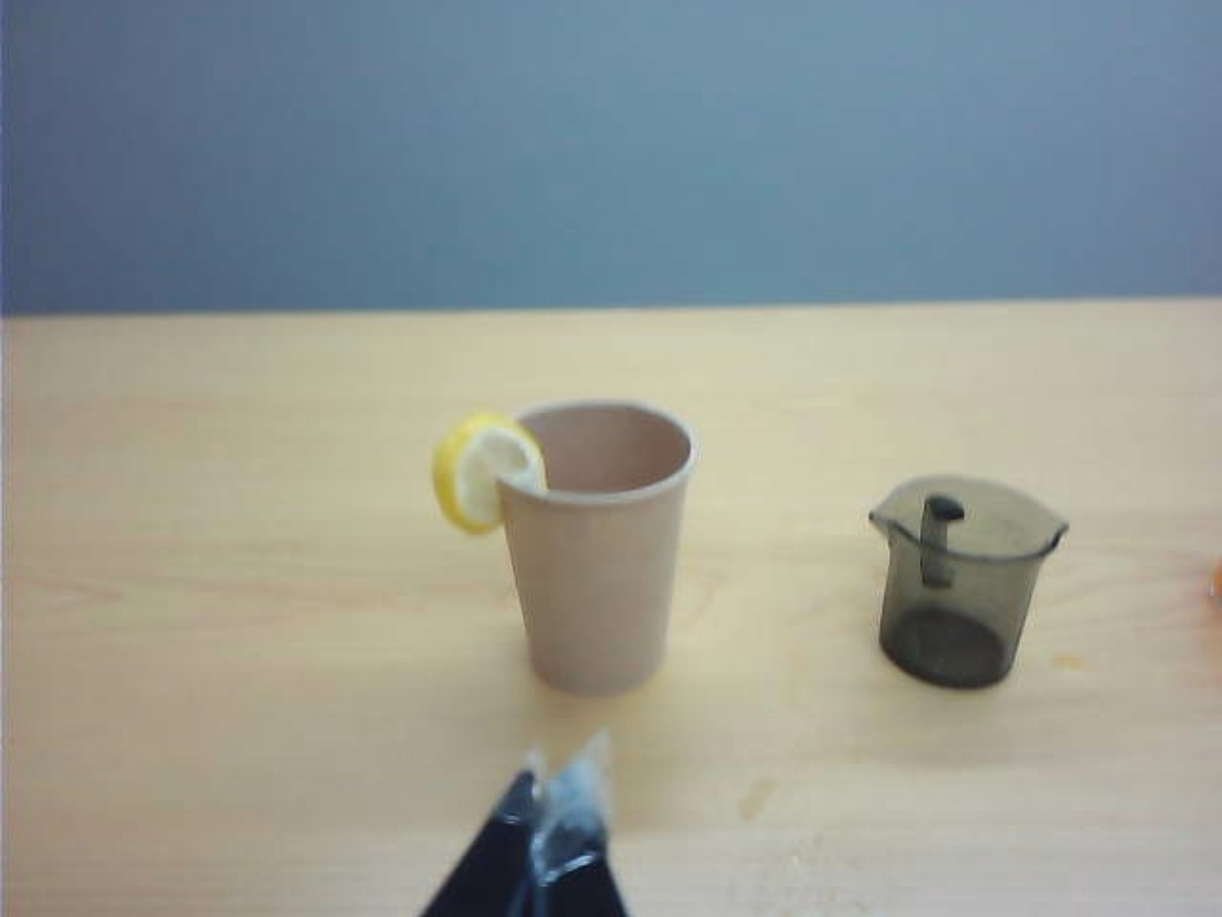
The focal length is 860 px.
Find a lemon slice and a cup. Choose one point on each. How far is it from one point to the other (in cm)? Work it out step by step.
Lemon slice: pixel (489, 447), depth: about 28.4 cm
Cup: pixel (592, 539), depth: about 27.8 cm
Offset in the image plane: about 4.5 cm
Depth offset = 28.4 - 27.8 = 0.6 cm
Straight-line distance = sqrt(offset in the image plane^2 + depth offset^2) = sqrt(4.5^2 + 0.6^2) = 4.5 cm
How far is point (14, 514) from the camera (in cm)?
43.9
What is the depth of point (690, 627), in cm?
35.7
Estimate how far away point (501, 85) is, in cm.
62.9
